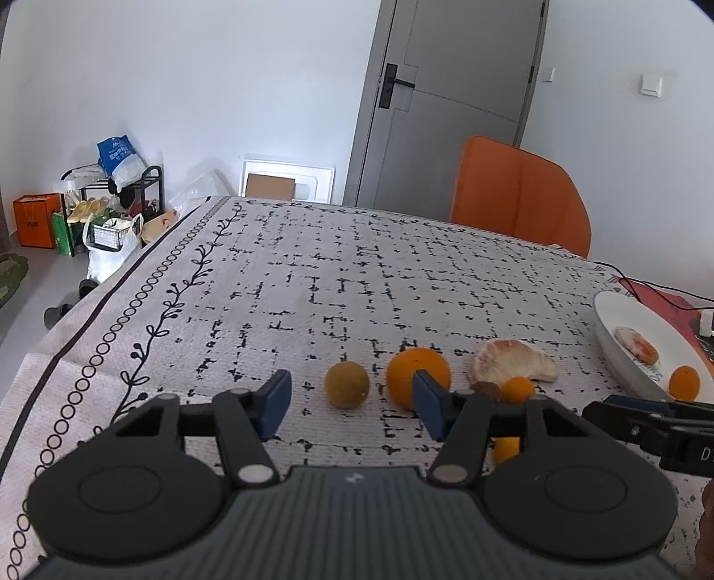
depth of point (495, 429): 8.6cm
point (324, 186) to point (495, 429) straight line: 162.4cm
farther item, point (108, 412) vs point (457, 163): Point (457, 163)
point (324, 186) depth beyond point (565, 117): 47.1cm
distance from camera to point (413, 232): 43.1cm
point (207, 216) depth from viewpoint: 36.9cm
